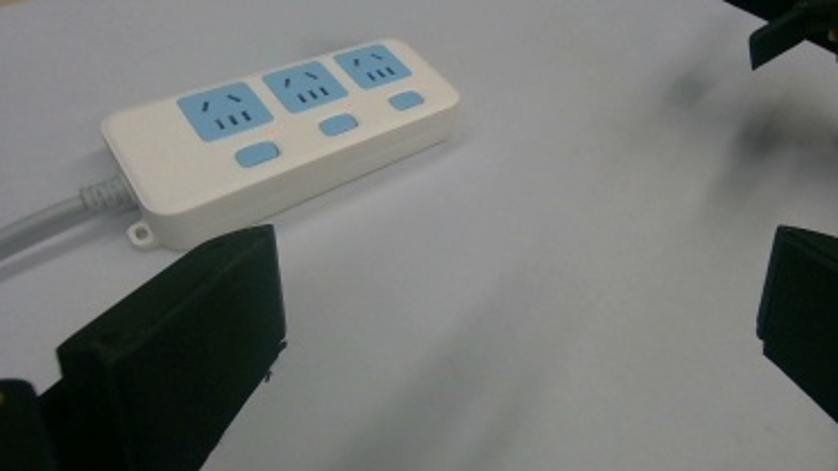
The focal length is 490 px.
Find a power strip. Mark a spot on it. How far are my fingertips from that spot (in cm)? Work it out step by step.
Where the fingertips would meet: pixel (520, 236), depth ~ 11.2 cm
Power strip: pixel (281, 134), depth ~ 23.5 cm
Ahead = object depth - fingertip depth = 23.5 - 11.2 = 12.3 cm
Right of the fingertips ~ -10.2 cm
Down from the fingertips ~ -4.2 cm
Straight-line distance = sqrt(ahead**2 + right**2 + down**2) = sqrt(12.3**2 + (-10.2)**2 + (-4.2)**2) = 16.5 cm
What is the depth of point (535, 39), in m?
0.393
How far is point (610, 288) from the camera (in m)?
0.254
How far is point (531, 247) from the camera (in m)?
0.259
